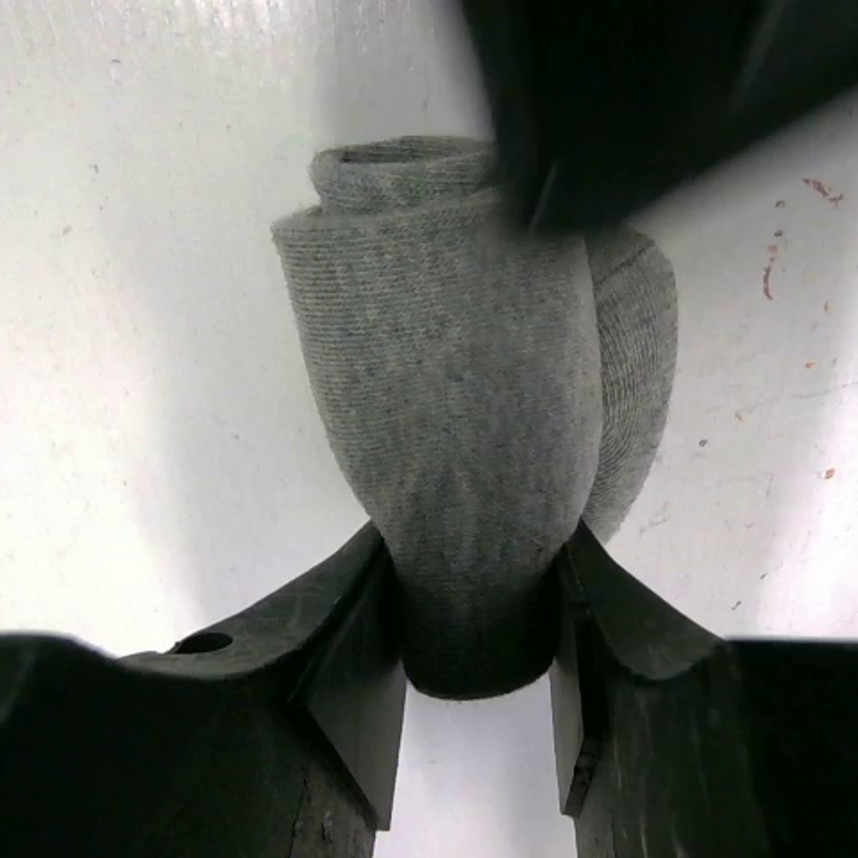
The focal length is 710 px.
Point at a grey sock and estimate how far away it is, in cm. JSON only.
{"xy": [449, 326], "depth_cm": 9.8}
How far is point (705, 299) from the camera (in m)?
0.139
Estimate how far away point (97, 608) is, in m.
0.161
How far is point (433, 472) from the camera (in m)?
0.105
